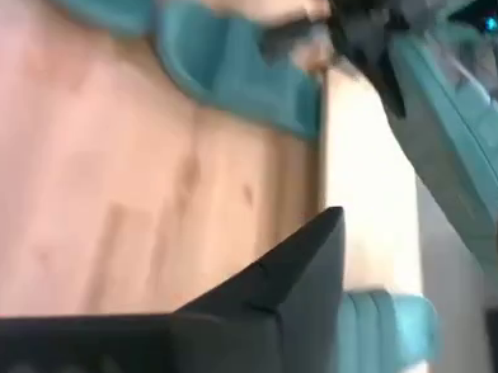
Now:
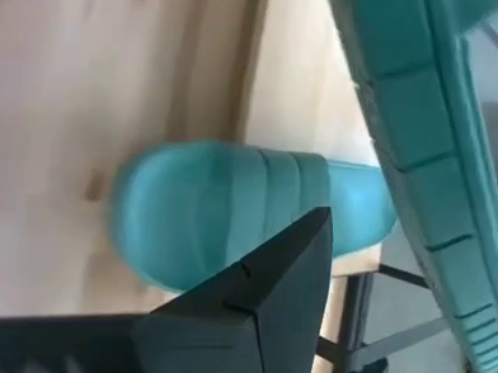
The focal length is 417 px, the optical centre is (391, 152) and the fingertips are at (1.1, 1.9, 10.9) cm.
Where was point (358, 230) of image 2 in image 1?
[409, 346]
